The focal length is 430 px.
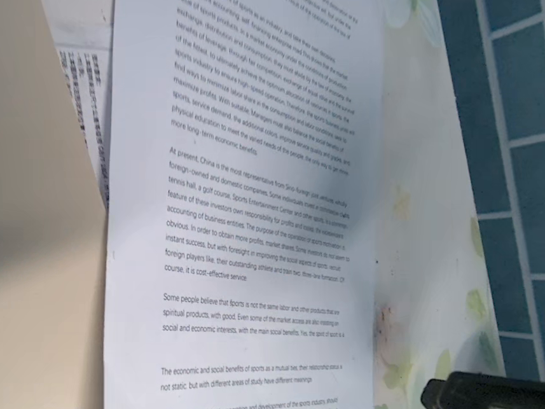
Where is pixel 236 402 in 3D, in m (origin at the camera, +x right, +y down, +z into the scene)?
(-0.018, 0.096, 0.216)

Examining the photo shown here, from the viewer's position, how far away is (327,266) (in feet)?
0.94

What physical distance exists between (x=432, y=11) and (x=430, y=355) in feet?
0.85

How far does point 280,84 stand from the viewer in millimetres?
270

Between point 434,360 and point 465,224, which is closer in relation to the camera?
point 434,360

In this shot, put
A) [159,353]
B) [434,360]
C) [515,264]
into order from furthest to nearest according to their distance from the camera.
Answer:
[515,264], [434,360], [159,353]

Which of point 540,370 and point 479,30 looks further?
point 540,370

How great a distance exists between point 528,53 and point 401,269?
0.24 metres

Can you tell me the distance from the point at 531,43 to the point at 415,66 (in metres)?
0.14

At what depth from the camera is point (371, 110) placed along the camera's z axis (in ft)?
1.13

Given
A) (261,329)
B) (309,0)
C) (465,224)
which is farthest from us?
(465,224)

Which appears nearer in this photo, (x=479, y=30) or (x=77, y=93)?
(x=77, y=93)

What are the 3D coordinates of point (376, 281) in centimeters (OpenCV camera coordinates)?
(6.6, 5.3, 33.1)

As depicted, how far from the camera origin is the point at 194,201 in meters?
0.21

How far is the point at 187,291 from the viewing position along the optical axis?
199mm

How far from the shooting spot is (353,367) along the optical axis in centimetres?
30.0

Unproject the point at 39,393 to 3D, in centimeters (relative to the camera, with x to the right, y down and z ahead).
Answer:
(-8.6, 6.6, 13.7)

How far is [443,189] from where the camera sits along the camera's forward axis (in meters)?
0.42

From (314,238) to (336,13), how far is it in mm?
140

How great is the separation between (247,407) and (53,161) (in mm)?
153

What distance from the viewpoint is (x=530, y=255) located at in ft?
1.72

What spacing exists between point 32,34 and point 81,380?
0.423ft

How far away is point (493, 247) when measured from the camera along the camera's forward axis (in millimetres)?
538
